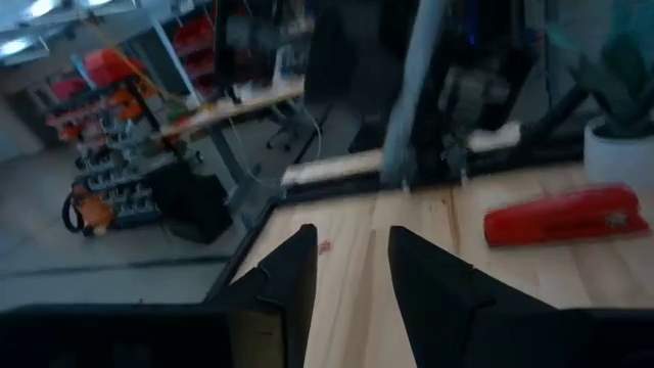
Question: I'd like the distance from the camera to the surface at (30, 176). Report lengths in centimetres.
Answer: Depth: 533.9 cm.

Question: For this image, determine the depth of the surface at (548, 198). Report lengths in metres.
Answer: Its depth is about 0.429 m.

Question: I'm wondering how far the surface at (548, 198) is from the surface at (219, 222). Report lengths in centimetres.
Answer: Estimated: 236.1 cm.

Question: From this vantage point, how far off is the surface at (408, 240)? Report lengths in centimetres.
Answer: Somewhere near 9.1 cm.

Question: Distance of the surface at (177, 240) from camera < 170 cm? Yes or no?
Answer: No

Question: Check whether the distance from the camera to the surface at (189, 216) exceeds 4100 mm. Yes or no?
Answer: No

